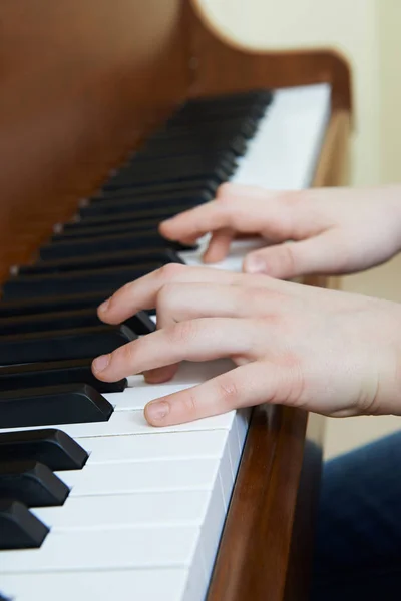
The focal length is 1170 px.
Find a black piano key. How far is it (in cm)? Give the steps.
Location: (101, 260)
Endpoints: (15, 270), (177, 254)
Span in pixels = √((177 − 15)² + (270 − 254)²) = 163 px
Physical span ≈ 8.1 cm
Depth = focal length × physical span ÷ span in pixels = 1170 × 8.1 ÷ 163 = 58.1 cm
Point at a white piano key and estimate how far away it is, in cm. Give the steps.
Location: (127, 510)
Endpoints: (37, 516), (208, 504)
Span in pixels = √((208 − 37)² + (516 − 504)²) = 171 px
Physical span ≈ 5.8 cm
Depth = focal length × physical span ÷ span in pixels = 1170 × 5.8 ÷ 171 = 39.7 cm
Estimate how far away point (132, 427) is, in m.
0.438
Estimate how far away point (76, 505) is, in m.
0.400
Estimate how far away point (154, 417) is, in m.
0.431
